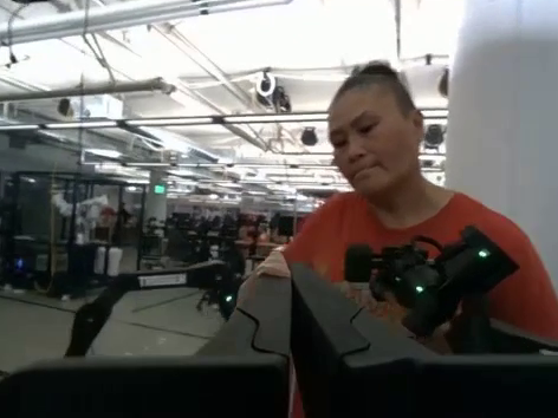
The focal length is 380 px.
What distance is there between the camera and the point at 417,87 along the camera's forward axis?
3.973m

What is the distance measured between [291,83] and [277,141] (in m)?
1.076

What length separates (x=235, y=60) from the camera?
4123 millimetres

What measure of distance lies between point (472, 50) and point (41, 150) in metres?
5.406

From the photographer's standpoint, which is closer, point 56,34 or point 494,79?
point 494,79

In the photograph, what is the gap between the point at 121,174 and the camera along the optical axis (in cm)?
534.7

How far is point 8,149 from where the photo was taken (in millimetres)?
5264

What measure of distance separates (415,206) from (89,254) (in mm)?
5400

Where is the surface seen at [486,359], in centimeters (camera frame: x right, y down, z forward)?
(2.0, 1.4, 3.7)

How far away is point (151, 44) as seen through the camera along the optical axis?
146.95 inches

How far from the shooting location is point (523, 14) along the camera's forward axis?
7.235 ft

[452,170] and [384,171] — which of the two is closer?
[384,171]

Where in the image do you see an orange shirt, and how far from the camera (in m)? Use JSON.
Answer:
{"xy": [435, 229], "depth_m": 0.595}

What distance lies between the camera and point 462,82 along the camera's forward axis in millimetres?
2418

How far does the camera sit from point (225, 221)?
5.495 meters

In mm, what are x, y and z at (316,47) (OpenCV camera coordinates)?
(352, -1555, 3718)

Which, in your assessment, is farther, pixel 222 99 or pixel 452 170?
pixel 222 99

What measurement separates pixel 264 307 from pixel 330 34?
148.58 inches
